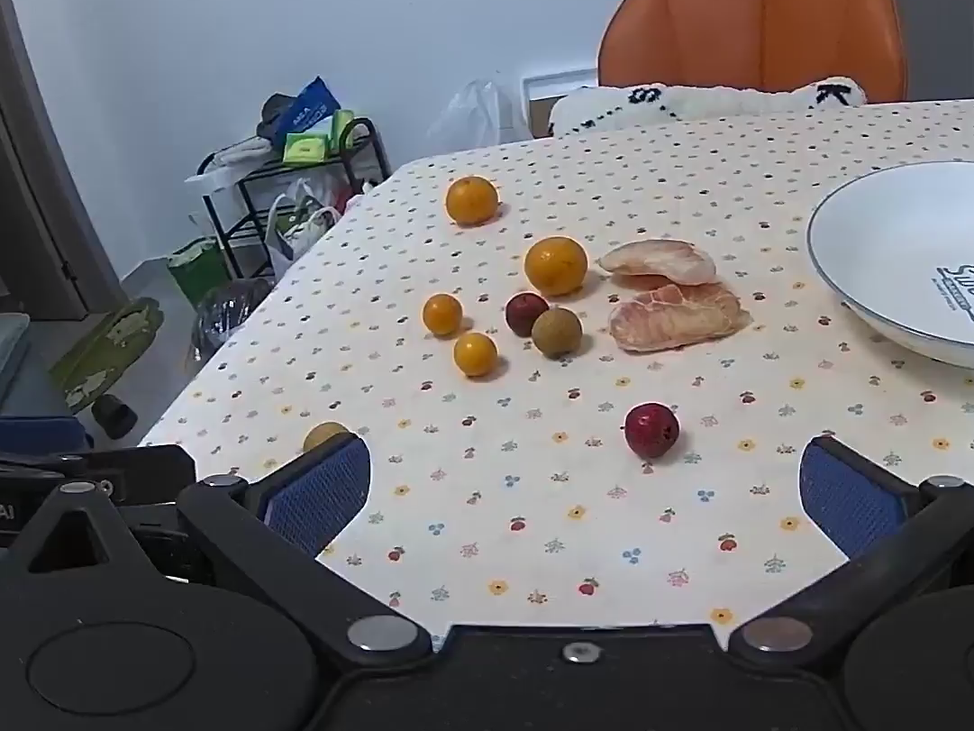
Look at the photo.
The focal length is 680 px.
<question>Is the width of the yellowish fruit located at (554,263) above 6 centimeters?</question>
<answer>nope</answer>
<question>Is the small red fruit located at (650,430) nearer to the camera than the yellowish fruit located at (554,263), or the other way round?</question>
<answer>the small red fruit</answer>
